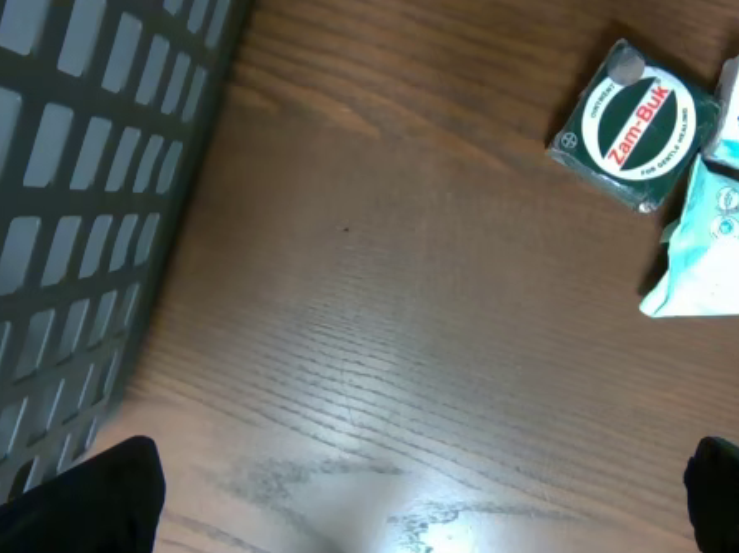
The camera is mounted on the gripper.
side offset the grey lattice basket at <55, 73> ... left 4 inches
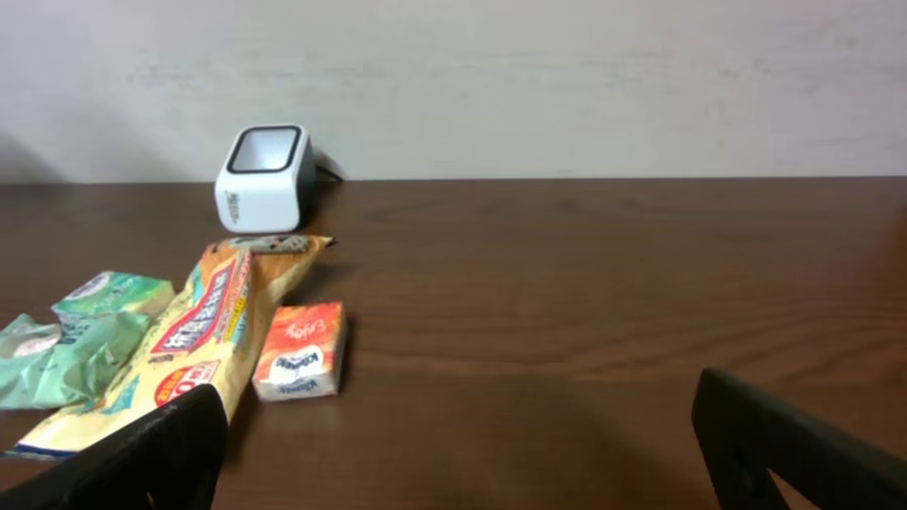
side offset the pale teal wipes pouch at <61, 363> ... left 10 inches
